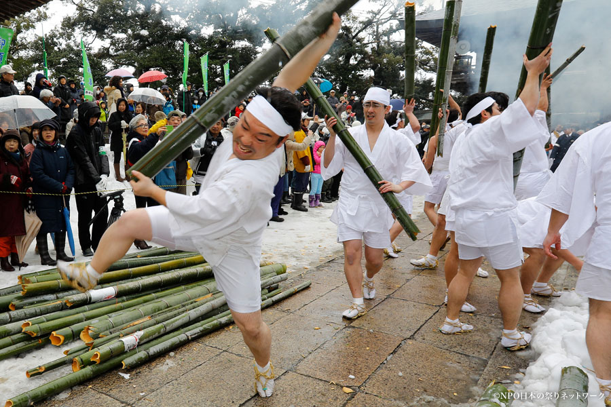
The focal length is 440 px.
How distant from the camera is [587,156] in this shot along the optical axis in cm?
287

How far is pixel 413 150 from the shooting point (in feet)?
14.6

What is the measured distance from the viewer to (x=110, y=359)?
318 cm

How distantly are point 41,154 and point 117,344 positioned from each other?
3.65 meters

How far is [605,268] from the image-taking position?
2711 millimetres

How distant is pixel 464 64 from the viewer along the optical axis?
17094mm

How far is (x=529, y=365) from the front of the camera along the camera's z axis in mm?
3283

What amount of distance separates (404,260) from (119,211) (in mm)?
4125

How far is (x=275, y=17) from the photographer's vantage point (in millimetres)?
19312

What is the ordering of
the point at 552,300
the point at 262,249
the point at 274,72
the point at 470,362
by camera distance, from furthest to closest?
the point at 262,249
the point at 552,300
the point at 470,362
the point at 274,72

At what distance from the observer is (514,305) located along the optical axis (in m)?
3.59

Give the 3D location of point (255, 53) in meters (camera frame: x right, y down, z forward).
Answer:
(-2.42, -7.25, 21.17)

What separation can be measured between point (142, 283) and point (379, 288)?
2647 mm

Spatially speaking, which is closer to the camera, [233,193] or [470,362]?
[233,193]

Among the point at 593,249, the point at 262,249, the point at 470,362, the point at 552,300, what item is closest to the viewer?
the point at 593,249

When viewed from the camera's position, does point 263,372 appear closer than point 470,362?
Yes

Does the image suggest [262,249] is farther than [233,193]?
Yes

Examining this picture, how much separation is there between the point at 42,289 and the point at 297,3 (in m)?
17.8

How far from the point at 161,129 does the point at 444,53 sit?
13.5 ft

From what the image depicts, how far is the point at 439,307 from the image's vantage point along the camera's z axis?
180 inches

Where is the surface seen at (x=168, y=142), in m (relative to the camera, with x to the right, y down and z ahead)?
(-0.70, -0.31, 2.22)

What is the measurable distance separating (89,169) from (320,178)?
5595 mm

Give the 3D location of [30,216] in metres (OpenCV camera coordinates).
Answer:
(-3.55, 0.17, 5.66)
